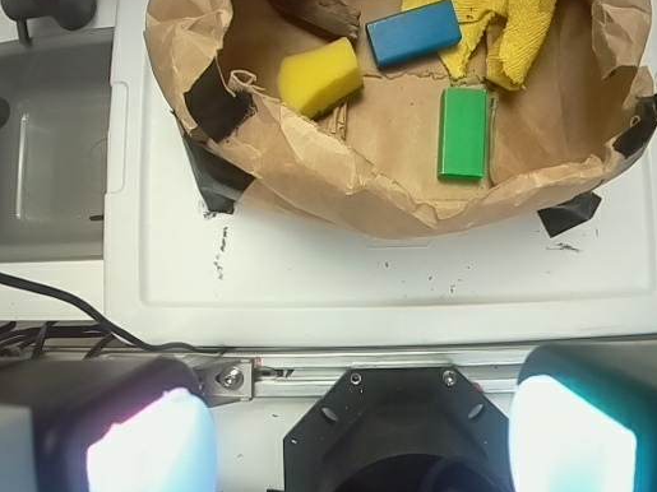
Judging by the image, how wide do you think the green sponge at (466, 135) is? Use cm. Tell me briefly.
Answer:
To fit around the green sponge at (466, 135), the fingers should spread 3.3 cm.
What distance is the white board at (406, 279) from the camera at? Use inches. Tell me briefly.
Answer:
The distance between the lens and the white board at (406, 279) is 11.3 in.
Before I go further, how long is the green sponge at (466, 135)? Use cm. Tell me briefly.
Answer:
From one end to the other, the green sponge at (466, 135) is roughly 6.4 cm.
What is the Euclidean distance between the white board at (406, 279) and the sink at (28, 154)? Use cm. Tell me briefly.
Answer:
Straight-line distance, the white board at (406, 279) to the sink at (28, 154): 30.4 cm.
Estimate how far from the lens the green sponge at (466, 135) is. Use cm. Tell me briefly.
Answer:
The camera sees the green sponge at (466, 135) at a depth of 28.3 cm.
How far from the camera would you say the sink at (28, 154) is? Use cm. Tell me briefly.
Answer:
Relative to the camera, the sink at (28, 154) sits at a depth of 31.2 cm.
